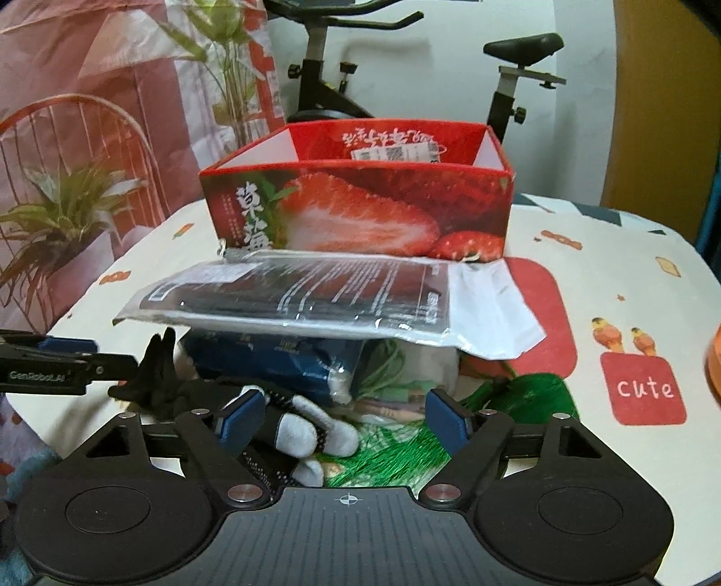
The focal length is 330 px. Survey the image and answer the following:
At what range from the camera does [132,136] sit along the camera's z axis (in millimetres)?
437

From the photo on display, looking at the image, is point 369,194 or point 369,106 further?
point 369,106

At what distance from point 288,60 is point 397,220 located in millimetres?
1162

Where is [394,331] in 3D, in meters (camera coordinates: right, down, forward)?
(0.025, 0.008, 0.170)

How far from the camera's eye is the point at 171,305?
0.218 metres

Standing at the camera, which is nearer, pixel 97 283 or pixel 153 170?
pixel 97 283

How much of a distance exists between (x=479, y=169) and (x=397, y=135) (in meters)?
0.246

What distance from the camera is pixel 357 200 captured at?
0.931ft

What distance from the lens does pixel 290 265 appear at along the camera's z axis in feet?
0.864

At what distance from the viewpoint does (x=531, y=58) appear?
0.589 m

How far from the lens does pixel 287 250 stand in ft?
1.134

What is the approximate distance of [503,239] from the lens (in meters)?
0.266

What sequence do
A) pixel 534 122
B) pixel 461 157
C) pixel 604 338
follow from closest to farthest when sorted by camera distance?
pixel 604 338, pixel 461 157, pixel 534 122

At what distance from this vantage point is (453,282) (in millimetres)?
225

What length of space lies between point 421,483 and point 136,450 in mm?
174

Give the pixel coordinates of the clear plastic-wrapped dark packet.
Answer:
[311,298]

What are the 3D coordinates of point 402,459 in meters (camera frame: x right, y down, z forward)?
(0.038, 0.092, 0.201)

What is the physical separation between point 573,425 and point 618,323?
0.286m
